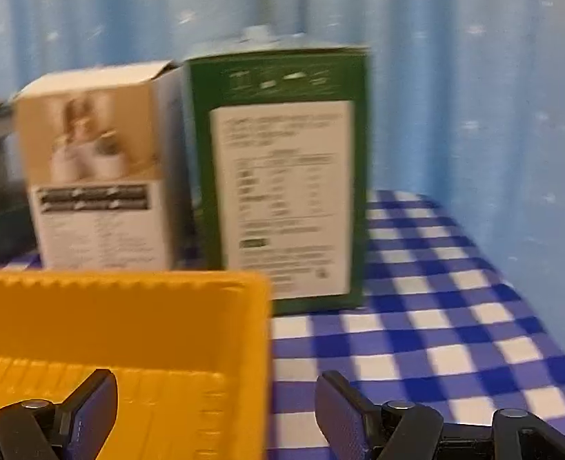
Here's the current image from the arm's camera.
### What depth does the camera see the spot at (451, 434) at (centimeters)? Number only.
8.7

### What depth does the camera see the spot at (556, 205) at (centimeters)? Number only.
66.6

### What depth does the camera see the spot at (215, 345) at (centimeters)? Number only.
33.2

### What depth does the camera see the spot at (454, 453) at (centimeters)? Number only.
8.5

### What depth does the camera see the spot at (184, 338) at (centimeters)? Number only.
33.1

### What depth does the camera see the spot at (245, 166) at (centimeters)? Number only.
35.8

